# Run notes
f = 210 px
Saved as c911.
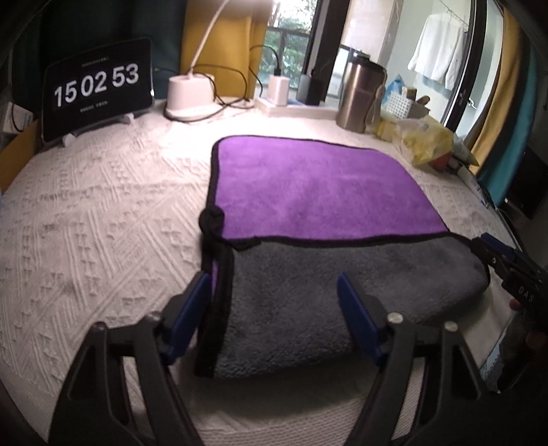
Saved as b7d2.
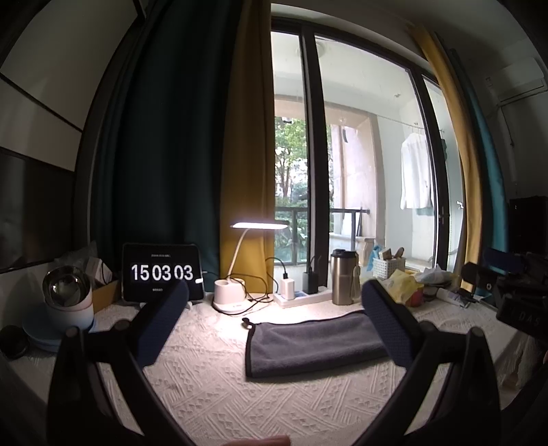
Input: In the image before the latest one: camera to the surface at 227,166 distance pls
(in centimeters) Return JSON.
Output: {"result_cm": 21.7}
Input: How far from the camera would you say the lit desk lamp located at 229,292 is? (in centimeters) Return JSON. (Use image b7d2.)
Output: {"result_cm": 56.6}
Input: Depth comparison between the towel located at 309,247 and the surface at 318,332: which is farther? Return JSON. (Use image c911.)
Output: {"result": "towel located at 309,247"}
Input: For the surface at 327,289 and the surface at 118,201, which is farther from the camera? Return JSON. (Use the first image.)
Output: {"result": "surface at 118,201"}
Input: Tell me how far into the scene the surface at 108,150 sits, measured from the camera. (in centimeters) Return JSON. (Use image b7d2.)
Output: {"result_cm": 50.3}
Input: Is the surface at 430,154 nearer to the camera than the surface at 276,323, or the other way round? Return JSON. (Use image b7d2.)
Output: {"result": "surface at 276,323"}
